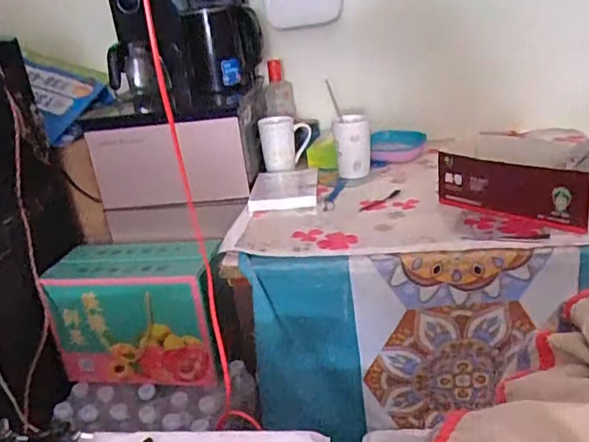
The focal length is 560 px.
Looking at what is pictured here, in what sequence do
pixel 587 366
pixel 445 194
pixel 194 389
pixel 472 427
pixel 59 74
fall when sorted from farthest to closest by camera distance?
pixel 59 74 → pixel 194 389 → pixel 445 194 → pixel 587 366 → pixel 472 427

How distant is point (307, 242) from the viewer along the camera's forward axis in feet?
2.881

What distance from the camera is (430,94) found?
1.375m

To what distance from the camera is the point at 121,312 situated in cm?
103.0

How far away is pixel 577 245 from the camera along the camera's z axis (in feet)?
2.590

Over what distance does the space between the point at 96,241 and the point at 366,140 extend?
1.929 ft

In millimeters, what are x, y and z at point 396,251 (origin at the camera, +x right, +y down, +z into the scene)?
(153, 45, 839)

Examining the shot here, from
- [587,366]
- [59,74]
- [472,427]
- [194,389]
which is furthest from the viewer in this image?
[59,74]

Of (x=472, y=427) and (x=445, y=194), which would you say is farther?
(x=445, y=194)

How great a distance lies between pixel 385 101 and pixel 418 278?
706 millimetres

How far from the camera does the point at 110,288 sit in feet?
3.314

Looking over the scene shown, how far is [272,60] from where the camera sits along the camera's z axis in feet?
3.883

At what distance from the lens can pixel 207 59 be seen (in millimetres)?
1154

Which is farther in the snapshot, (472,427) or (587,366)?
(587,366)

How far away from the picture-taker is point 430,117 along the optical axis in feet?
4.733

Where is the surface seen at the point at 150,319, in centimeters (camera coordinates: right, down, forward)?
(-26.3, 17.9, 102.5)

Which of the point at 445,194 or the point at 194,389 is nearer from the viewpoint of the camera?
the point at 445,194

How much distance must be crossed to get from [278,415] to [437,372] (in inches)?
10.30

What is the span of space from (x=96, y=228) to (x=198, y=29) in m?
0.452

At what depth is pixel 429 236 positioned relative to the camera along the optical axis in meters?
0.861

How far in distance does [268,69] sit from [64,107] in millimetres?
443

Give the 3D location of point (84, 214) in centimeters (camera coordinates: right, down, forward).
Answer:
(-42.3, -1.4, 113.4)

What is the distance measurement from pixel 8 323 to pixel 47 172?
29.6 cm
